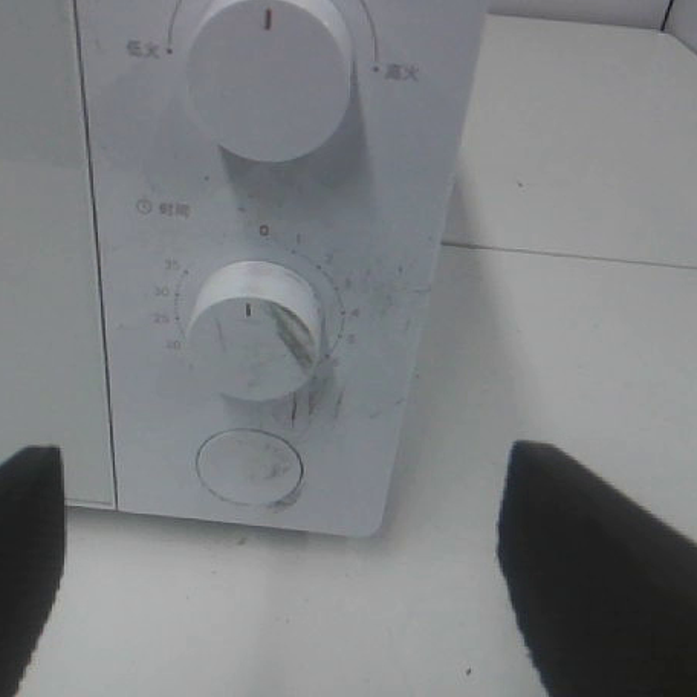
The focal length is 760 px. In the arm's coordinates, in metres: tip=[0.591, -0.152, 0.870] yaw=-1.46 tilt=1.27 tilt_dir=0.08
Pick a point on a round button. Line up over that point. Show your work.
Round button: pixel (249, 468)
Where the gripper would land: below the picture
Gap right in the picture ≈ 0.002 m
Gap up in the picture ≈ 0.091 m
Picture right, in the arm's axes = (cos(yaw), sin(yaw)) = (cos(-1.46), sin(-1.46)) = (0.111, -0.994)
Picture up, in the arm's axes = (-sin(yaw), cos(yaw)) = (0.994, 0.111)
Move = gap right · picture right + gap up · picture up = 0.002 · (0.111, -0.994) + 0.091 · (0.994, 0.111) = (0.091, 0.008) m
Target = tip + move = (0.591, -0.152) + (0.091, 0.008) = (0.682, -0.144) m
Length of the move = √(0.091² + 0.008²) = 0.091 m
Already lined up (within 0.02 m)? 0.091 ≥ 0.02, so no
